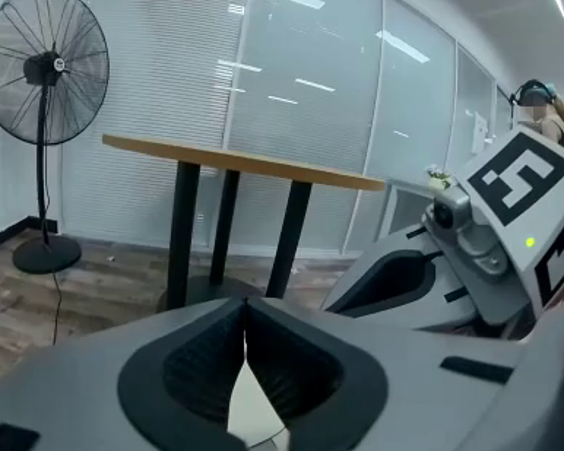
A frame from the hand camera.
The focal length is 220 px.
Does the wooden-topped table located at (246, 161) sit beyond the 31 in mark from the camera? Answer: no
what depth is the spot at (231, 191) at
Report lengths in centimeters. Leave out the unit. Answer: 108.6
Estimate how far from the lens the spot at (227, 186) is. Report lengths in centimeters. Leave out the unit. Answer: 107.5
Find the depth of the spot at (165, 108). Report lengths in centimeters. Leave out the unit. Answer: 112.5
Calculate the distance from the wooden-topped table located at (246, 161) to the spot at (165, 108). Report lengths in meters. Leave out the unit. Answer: 1.175
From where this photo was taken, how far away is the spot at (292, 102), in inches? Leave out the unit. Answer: 54.0
